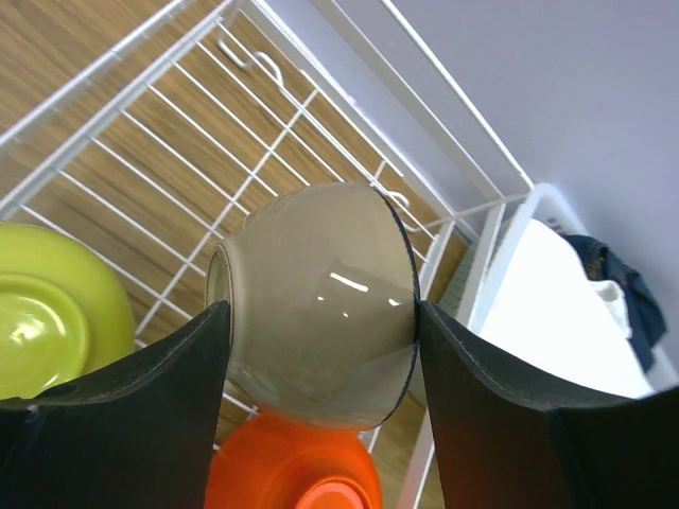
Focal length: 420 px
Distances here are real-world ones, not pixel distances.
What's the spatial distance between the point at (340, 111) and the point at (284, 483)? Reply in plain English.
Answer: The distance separating the point at (340, 111) and the point at (284, 483) is roughly 0.334 metres.
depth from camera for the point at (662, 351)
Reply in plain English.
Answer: The depth at the point at (662, 351) is 0.486 metres.
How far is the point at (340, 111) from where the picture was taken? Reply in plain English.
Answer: The point at (340, 111) lies at roughly 0.417 metres from the camera.
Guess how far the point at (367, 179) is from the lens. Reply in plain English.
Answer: The distance between the lens and the point at (367, 179) is 0.417 metres.
